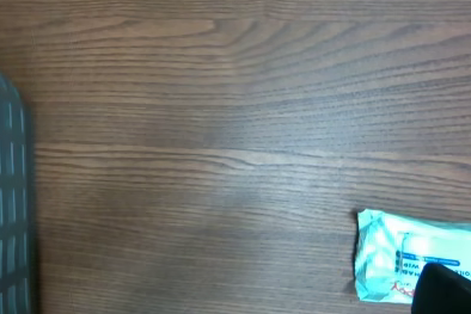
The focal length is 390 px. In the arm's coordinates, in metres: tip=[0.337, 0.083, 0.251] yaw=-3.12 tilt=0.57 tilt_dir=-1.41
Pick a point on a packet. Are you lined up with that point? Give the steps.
Packet: at (403, 242)
Spot straight below the gripper: (209, 218)
Error right in the image ≈ 0.158 m
Error up in the image ≈ -0.016 m
Image right, in the arm's axes = (cos(yaw), sin(yaw)) = (cos(-3.12), sin(-3.12)) = (-1.000, -0.022)
Image up, in the arm's axes = (-sin(yaw), cos(yaw)) = (0.022, -1.000)
Move = error right × image right + error up × image up = 0.158 × (-1.000, -0.022) + (-0.016) × (0.022, -1.000) = (-0.158, 0.013) m
New position = tip + move = (0.337, 0.083) + (-0.158, 0.013) = (0.179, 0.096) m
Distance to move = √((-0.158)² + 0.013²) = 0.159 m
Lined up (within 0.02 m)? 0.159 ≥ 0.02, so no
